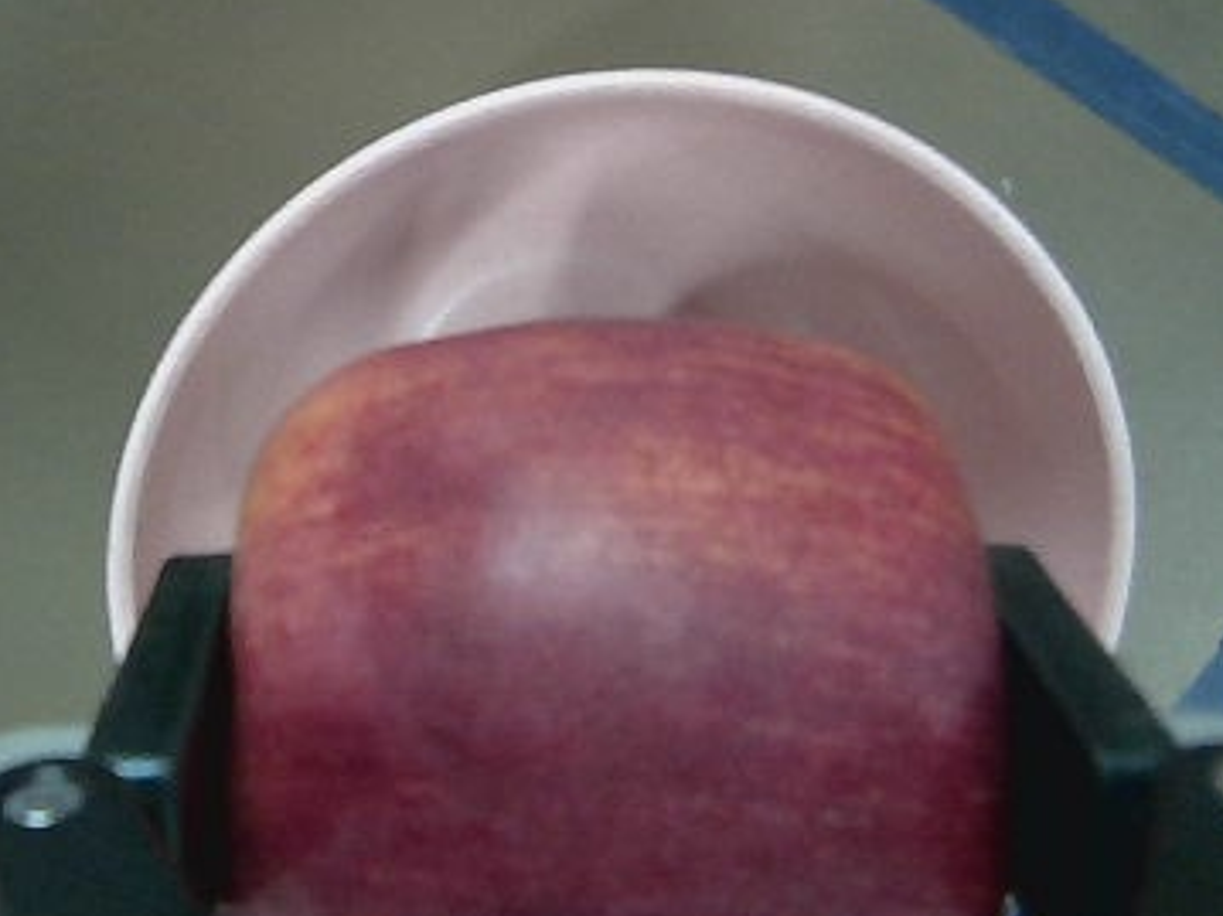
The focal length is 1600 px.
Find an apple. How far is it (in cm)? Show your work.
Pixel: (621, 652)
Edge pixels: (236, 698), (999, 698)
Size in the image = 999 - 236 = 763 px
Physical size: about 6.3 cm
Distance = focal length * physical size / size in the image = 1600 * 6.3 / 763 = 13.2 cm
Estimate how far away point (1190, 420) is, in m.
0.244
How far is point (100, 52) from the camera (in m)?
0.219
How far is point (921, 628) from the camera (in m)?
0.129
